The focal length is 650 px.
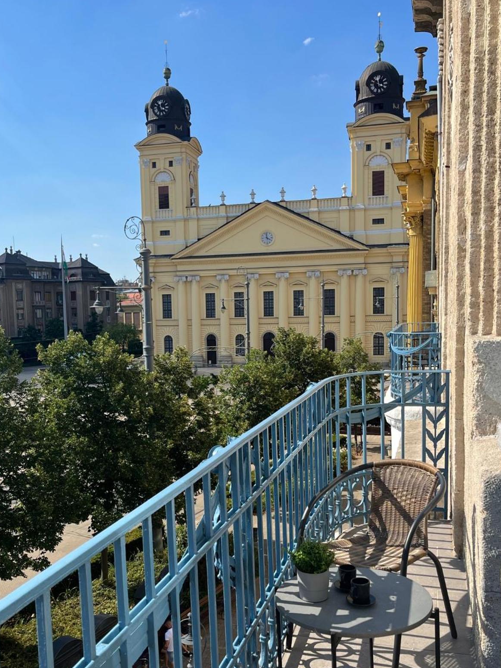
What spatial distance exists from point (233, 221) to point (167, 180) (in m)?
8.38

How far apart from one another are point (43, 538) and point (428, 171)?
1579 centimetres

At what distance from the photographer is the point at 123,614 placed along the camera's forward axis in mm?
1805

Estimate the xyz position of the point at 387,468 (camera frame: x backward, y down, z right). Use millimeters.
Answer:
(-4315, 894, 909)

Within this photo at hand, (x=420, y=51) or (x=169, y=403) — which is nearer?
(x=169, y=403)

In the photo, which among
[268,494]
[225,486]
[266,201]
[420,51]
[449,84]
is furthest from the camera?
[266,201]

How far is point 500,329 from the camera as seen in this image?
11.8 ft

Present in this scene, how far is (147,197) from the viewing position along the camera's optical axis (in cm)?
6253

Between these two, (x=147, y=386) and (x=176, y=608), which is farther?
(x=147, y=386)

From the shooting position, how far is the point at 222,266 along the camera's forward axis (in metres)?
59.9

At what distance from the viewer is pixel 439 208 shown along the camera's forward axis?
11585 mm

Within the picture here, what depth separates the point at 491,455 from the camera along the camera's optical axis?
3.17 metres

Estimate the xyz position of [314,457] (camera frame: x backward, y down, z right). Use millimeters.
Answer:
(-4739, 900, 467)

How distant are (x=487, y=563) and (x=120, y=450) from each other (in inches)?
499

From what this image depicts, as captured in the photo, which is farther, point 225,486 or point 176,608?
point 225,486

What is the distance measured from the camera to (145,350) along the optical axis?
1379 centimetres

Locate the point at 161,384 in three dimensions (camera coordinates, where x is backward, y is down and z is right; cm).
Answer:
(-1718, 134, -236)

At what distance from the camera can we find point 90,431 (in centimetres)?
1494

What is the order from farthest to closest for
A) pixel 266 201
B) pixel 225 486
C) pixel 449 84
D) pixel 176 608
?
pixel 266 201 → pixel 449 84 → pixel 225 486 → pixel 176 608

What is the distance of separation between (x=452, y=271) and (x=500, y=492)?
286cm

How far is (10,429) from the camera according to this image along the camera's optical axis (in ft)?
42.0

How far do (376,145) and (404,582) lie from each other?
5803 cm

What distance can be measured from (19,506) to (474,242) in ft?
36.1
